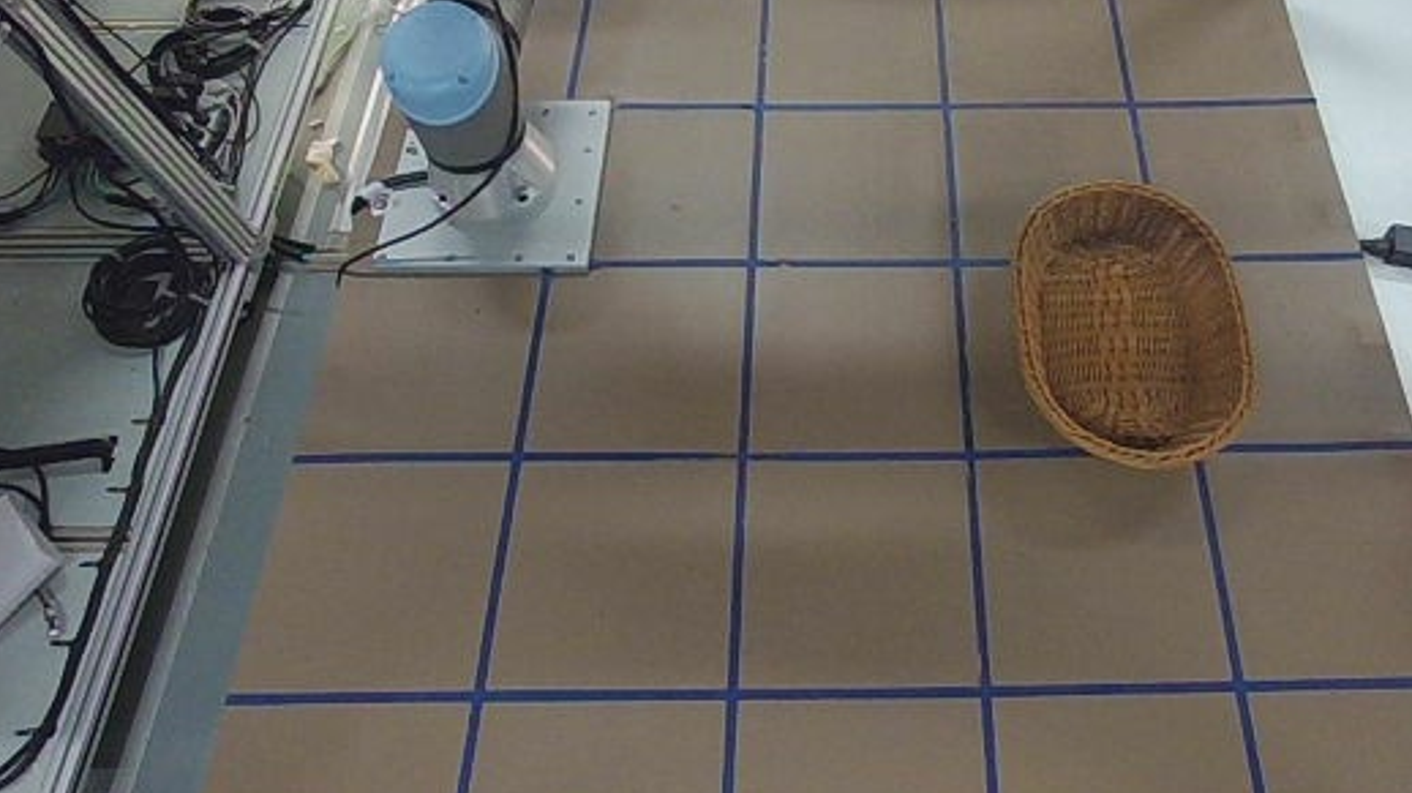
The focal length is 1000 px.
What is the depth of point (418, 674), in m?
0.96
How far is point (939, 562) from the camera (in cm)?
100.7
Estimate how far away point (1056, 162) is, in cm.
125.7
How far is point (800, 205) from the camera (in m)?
1.23
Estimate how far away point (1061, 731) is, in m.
0.93
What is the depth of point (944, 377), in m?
1.11
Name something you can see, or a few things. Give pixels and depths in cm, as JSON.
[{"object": "black power adapter", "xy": [1405, 241], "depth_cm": 126.2}]
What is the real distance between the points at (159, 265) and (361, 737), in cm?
142.3
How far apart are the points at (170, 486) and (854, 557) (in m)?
1.41
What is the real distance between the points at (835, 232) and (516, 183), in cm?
37.6
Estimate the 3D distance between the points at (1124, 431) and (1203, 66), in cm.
56.0
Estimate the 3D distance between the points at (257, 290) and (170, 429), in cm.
33.7
